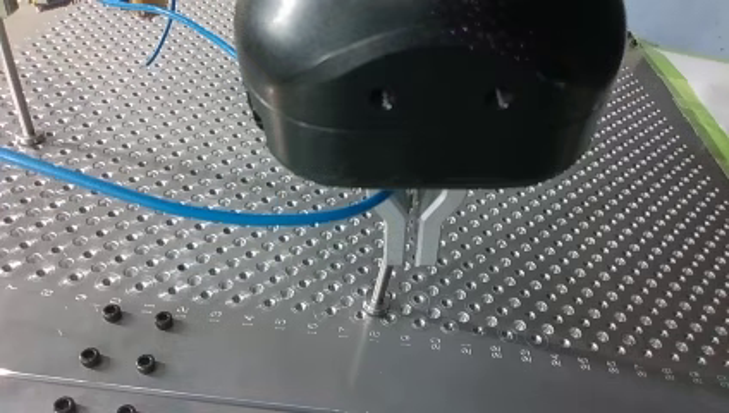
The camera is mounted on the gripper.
Input: Estimate the camera's range to the steel post seen at [379, 289]. Measure in centimeters.
Output: 33.7 centimeters
Input: Estimate the camera's range to point [690, 351]. Measure in centimeters.
Output: 36.9 centimeters
Input: Estimate the camera's range to point [482, 295]. Measure in centimeters.
Output: 37.5 centimeters
Input: Estimate the camera's range to point [231, 355]. Measure in centimeters.
Output: 30.5 centimeters
